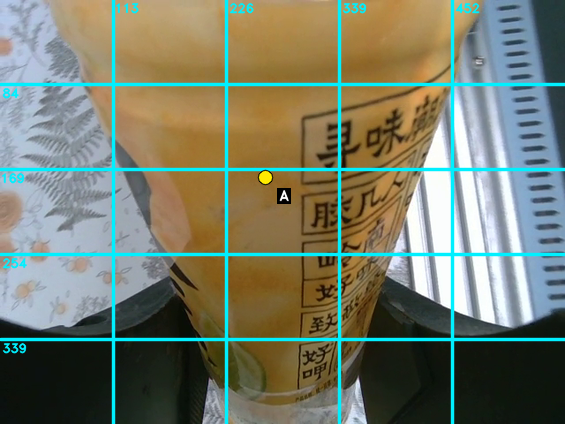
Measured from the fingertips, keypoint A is 10.6 cm away.
